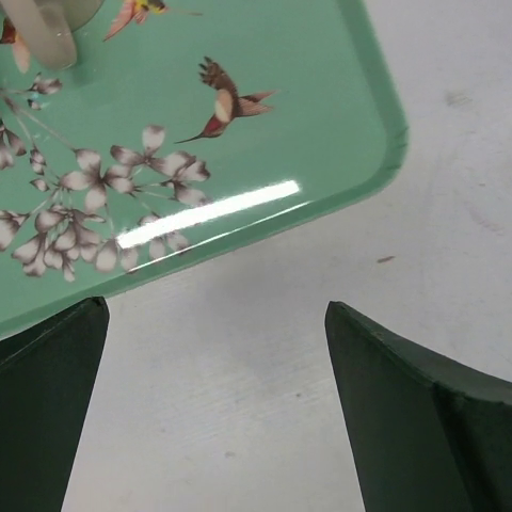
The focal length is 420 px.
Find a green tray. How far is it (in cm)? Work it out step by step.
Position in the image: (326, 144)
Edge pixels: (79, 64), (160, 275)
Span in pixels = √((160 - 79)² + (275 - 64)²) = 226 px
Real span ≈ 17.1 cm
Depth = focal length × real span / span in pixels = 420 × 17.1 / 226 = 31.8 cm
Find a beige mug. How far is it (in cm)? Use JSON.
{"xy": [44, 21], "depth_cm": 24.5}
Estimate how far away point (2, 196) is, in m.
0.32
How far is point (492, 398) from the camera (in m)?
0.06
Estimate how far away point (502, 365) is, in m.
0.32
